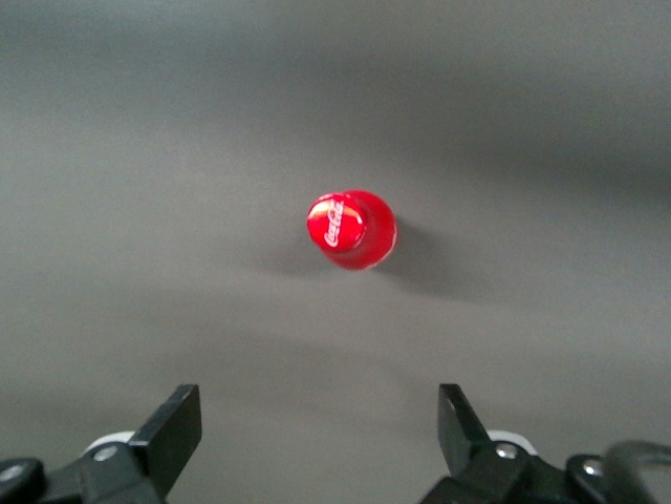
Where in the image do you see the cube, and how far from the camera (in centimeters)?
I'd need a view that shows the cube, and this one doesn't.
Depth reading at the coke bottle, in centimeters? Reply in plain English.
Measured from the camera, the coke bottle is 17.6cm away.
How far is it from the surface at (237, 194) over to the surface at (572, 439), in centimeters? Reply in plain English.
A string stretched from the surface at (237, 194) to the surface at (572, 439) would measure 36.2cm.
